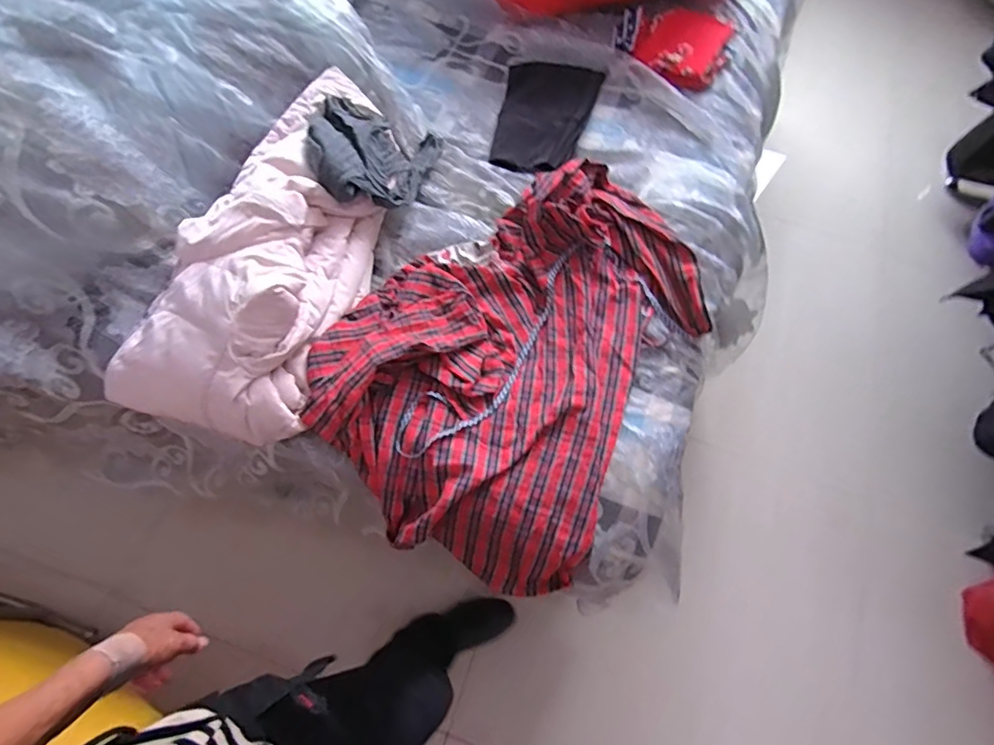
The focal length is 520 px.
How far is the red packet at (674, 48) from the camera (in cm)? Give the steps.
Opposite edges: (624, 11), (724, 65)
True size ~ 23.3 cm
Apparent size = sqrt((724 - 624)**2 + (65 - 11)**2) = 114 px
Depth = focal length * true size / apparent size = 520 * 23.3 / 114 = 106.3 cm
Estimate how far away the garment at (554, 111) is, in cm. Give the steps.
Opposite edges: (559, 63), (533, 173)
True size ~ 22.1 cm
Apparent size = sqrt((559 - 533)**2 + (173 - 63)**2) = 113 px
Depth = focal length * true size / apparent size = 520 * 22.1 / 113 = 101.7 cm
